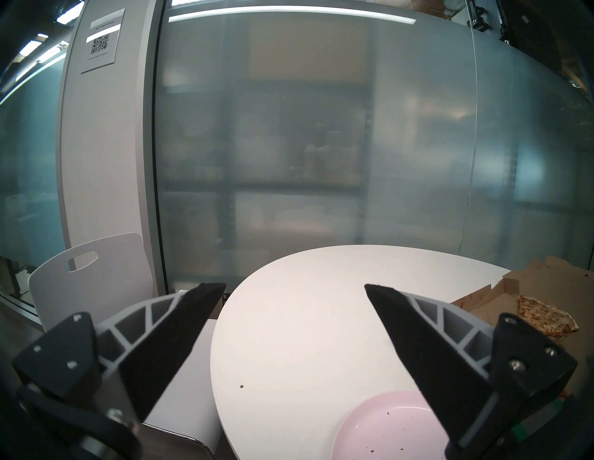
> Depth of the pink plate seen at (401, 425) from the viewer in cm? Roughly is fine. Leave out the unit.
22
